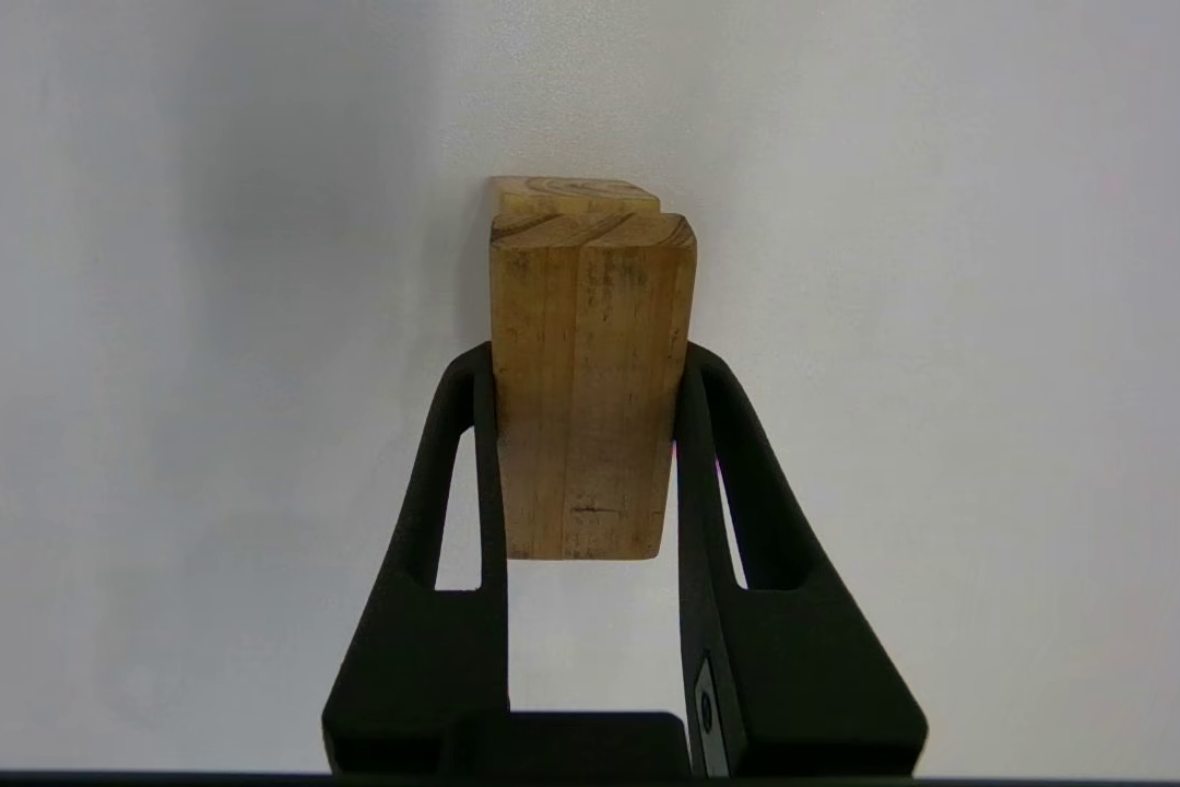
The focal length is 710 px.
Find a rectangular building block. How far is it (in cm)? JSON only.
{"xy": [586, 394], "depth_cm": 13.9}
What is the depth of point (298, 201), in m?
0.172
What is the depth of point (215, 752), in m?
0.226
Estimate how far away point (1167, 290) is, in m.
0.212
